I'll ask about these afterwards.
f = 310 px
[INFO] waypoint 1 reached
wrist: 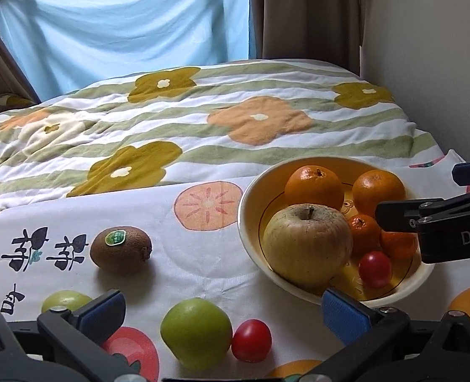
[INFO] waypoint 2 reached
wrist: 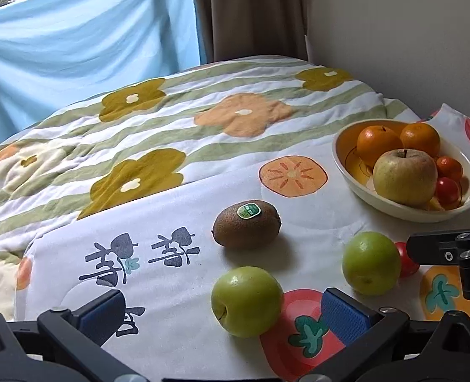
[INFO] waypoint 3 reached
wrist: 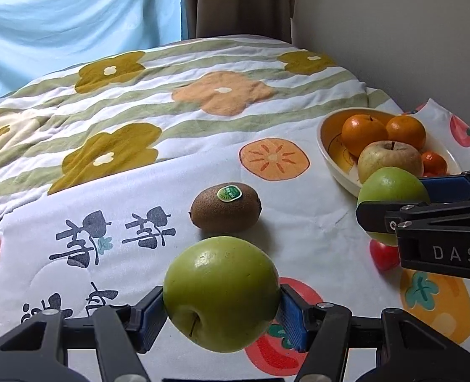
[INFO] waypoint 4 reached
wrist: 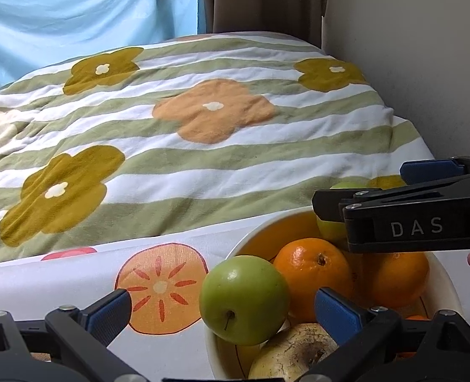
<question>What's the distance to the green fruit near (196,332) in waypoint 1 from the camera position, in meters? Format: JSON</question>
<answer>{"result_m": 0.197}</answer>
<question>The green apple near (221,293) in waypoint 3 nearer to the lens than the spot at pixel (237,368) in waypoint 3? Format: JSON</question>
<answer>{"result": true}</answer>
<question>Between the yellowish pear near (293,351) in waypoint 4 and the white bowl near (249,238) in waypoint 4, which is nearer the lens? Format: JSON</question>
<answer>{"result": "yellowish pear"}</answer>
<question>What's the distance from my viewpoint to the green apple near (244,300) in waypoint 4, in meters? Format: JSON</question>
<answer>{"result_m": 0.162}</answer>
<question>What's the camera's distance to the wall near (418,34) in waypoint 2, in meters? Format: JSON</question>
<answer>{"result_m": 0.854}</answer>
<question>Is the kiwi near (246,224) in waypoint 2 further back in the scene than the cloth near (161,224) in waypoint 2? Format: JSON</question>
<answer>{"result": false}</answer>
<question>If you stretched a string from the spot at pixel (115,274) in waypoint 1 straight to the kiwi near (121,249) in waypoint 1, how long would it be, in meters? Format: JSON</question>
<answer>{"result_m": 0.037}</answer>
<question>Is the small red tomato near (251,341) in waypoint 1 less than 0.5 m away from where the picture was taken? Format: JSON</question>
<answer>{"result": true}</answer>
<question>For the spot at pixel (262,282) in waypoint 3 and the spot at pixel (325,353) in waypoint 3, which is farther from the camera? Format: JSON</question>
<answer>{"result": "spot at pixel (262,282) in waypoint 3"}</answer>
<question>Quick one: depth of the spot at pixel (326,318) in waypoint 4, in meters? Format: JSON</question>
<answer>{"result_m": 0.122}</answer>
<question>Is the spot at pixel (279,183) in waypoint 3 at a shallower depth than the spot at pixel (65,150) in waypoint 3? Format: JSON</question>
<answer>{"result": true}</answer>
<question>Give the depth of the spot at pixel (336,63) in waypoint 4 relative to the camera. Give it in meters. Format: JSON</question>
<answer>{"result_m": 0.922}</answer>
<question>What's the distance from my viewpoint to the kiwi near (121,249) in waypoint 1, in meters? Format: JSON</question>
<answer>{"result_m": 0.269}</answer>
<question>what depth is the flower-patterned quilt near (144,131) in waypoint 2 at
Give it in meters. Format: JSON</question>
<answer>{"result_m": 0.906}</answer>
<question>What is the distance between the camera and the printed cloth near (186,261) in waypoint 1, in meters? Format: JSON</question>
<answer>{"result_m": 0.295}</answer>
